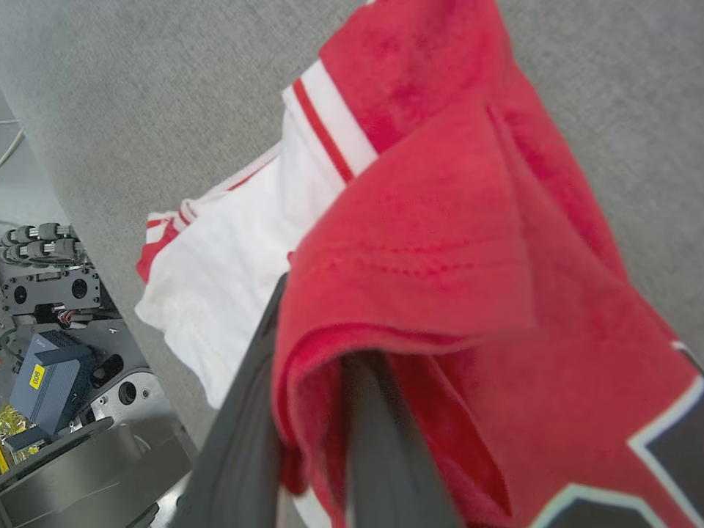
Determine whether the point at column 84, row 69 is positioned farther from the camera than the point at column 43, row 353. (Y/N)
N
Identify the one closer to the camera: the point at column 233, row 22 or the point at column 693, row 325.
The point at column 693, row 325
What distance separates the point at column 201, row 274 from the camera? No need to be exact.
0.15 meters
